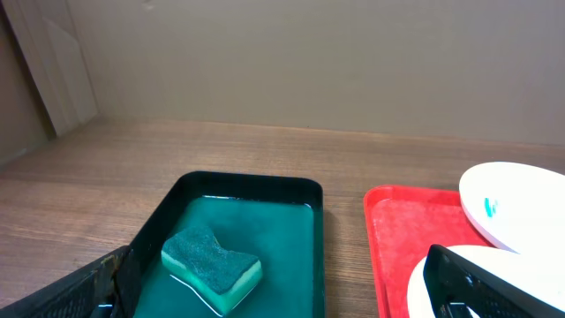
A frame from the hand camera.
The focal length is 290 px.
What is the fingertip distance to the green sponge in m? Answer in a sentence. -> From the end effector fingertips to the green sponge it is 0.182 meters.
